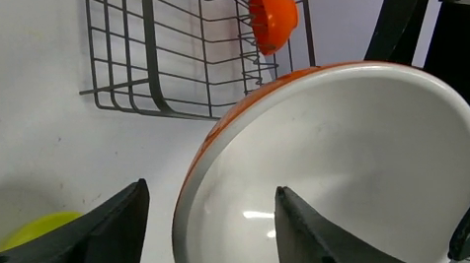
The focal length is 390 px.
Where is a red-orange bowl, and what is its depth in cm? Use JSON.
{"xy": [274, 15], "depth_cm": 54.3}
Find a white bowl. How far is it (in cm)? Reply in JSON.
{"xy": [356, 164], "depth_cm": 15.6}
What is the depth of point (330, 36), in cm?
72.2
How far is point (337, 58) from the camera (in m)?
0.741
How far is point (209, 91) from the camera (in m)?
0.555
